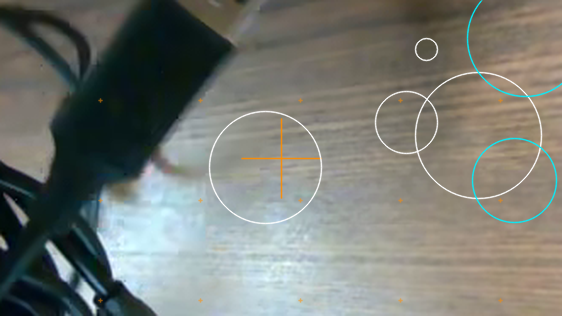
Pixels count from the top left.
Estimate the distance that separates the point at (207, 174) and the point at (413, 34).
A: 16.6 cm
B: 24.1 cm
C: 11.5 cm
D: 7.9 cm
D
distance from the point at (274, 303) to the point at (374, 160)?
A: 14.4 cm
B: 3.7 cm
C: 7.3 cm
C
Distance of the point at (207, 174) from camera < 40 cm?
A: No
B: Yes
B
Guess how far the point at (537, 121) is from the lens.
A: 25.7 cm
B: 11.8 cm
B
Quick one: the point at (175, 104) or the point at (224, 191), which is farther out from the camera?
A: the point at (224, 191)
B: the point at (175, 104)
A
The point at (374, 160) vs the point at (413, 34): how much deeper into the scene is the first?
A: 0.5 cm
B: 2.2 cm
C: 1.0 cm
B
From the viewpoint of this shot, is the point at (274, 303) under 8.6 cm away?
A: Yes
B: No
B
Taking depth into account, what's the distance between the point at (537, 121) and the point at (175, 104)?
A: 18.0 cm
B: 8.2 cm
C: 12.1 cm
B
